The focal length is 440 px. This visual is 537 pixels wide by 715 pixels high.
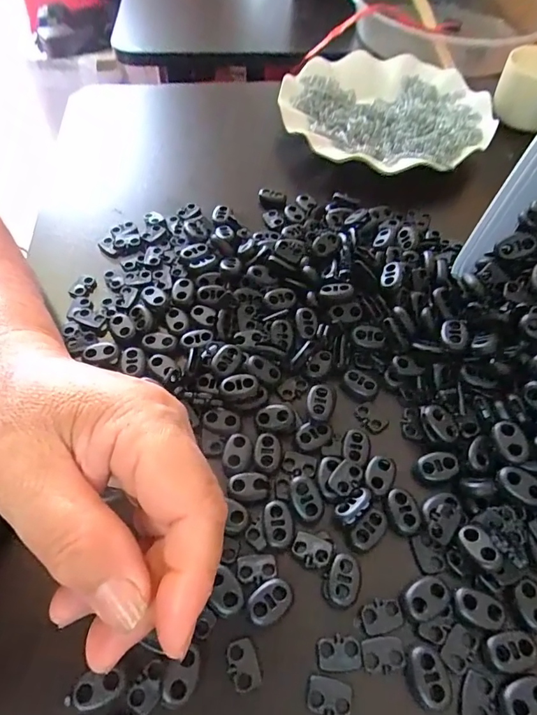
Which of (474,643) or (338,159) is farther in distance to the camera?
(338,159)

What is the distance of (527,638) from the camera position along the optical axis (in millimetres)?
184

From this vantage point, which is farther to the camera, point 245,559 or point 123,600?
point 245,559

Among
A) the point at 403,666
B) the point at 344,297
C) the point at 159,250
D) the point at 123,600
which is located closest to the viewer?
the point at 123,600

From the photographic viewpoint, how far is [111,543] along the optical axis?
0.131 metres

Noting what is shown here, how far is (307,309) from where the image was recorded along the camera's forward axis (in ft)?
0.882

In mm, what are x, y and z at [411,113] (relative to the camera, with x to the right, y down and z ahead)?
(119, -203, 370)

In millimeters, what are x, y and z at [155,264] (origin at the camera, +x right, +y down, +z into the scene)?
(-77, -64, 303)

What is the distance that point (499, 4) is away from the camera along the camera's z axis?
2.185 feet

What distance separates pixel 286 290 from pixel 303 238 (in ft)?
0.136

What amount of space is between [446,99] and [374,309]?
277 mm

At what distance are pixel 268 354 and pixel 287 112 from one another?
253mm

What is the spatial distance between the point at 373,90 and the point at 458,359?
13.35 inches

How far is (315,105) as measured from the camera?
0.393 m

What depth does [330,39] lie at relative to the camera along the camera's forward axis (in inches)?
19.36

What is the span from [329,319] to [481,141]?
22.9 cm

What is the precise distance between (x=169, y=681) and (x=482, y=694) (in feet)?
0.406

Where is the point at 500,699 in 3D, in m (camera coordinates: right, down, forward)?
(0.091, 0.134, 0.175)

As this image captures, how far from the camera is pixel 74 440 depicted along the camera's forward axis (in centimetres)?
14.1

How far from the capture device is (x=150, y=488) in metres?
0.133

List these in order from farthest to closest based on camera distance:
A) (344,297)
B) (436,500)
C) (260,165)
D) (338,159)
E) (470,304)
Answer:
(260,165), (338,159), (344,297), (470,304), (436,500)

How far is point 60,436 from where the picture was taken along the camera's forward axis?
0.141m

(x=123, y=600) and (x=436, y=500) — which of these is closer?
(x=123, y=600)
